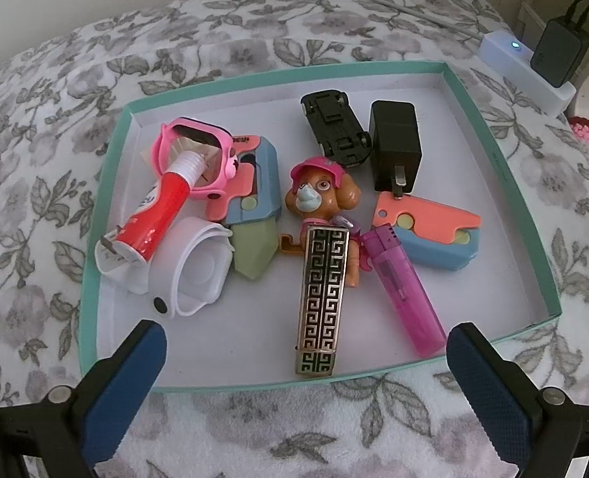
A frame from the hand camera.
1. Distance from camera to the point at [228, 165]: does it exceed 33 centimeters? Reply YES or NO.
NO
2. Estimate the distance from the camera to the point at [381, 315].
19.5 centimeters
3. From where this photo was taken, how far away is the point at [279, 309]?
20.2 centimeters
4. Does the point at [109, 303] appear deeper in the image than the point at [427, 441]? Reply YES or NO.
YES
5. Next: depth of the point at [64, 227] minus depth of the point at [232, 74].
-5.9 centimeters
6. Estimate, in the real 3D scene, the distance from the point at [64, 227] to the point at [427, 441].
31.7 centimeters
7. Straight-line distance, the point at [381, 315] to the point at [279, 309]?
6.2 centimeters
